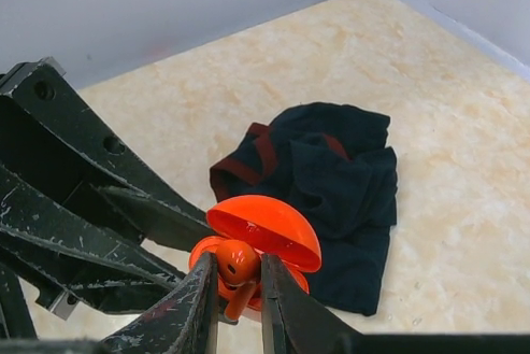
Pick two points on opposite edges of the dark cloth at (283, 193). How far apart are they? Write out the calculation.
True size ≈ 21.0 cm
Edge pixels: (209, 177), (395, 218)
Apparent size = sqrt((395 - 209)^2 + (218 - 177)^2) = 190 px
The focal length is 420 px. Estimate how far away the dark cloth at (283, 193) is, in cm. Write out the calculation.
Depth = focal length * true size / apparent size = 420 * 21.0 / 190 = 46.4 cm
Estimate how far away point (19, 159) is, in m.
0.17
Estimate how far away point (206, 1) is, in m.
0.69
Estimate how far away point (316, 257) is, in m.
0.16
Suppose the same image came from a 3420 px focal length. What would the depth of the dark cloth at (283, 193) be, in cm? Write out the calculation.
Depth = focal length * true size / apparent size = 3420 * 21.0 / 190 = 378.0 cm
